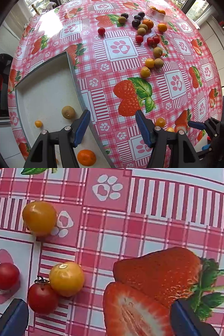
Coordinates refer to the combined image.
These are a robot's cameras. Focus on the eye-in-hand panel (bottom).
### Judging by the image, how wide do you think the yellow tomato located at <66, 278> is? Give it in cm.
Around 2.2 centimeters across.

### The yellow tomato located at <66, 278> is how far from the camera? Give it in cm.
Around 12.8 centimeters.

